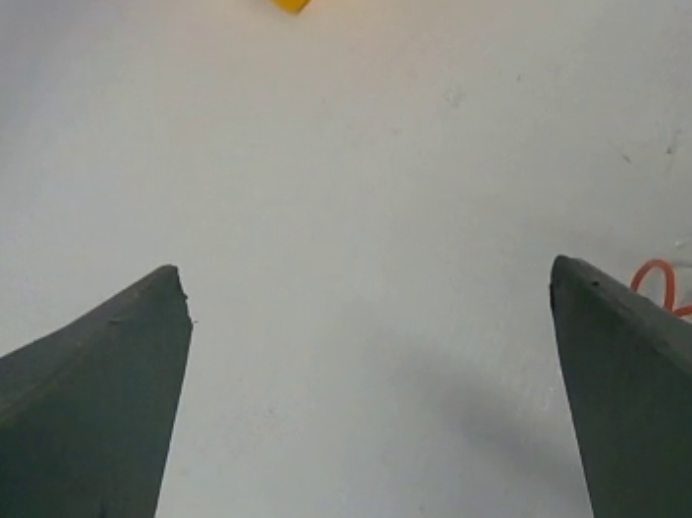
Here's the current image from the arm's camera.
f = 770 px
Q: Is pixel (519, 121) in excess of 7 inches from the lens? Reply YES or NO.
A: YES
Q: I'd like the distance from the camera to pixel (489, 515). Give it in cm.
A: 22.3 centimeters
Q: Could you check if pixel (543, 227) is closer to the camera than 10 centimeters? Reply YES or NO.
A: NO
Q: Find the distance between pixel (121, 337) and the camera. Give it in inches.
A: 4.4 inches
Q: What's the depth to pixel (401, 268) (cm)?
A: 26.2 centimeters
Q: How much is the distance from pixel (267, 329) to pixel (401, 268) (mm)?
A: 59 millimeters
